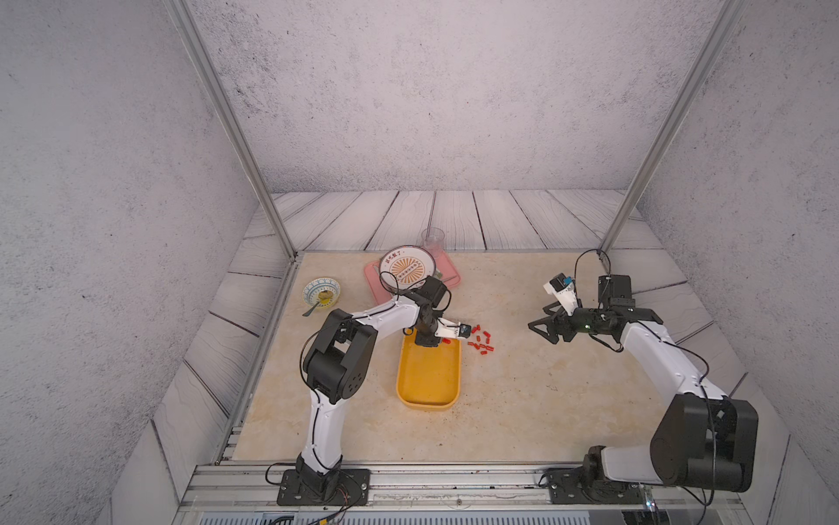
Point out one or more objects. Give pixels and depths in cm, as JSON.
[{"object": "clear plastic cup", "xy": [433, 238], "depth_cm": 122.3}]
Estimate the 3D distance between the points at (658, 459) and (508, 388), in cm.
45.3
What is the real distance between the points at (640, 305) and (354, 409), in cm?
93.9
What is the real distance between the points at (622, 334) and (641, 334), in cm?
4.3
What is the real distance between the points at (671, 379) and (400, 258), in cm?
87.3
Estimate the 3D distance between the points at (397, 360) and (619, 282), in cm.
56.3
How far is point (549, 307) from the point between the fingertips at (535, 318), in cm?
4.8
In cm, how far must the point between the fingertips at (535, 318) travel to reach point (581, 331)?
12.4
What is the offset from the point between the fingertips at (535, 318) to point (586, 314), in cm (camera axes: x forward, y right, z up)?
-11.1, 7.7, 2.2
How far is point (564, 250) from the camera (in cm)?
127.1
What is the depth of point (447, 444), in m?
0.810
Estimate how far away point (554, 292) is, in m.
0.758
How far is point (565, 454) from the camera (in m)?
0.800
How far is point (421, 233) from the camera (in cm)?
118.2
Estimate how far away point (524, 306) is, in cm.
108.2
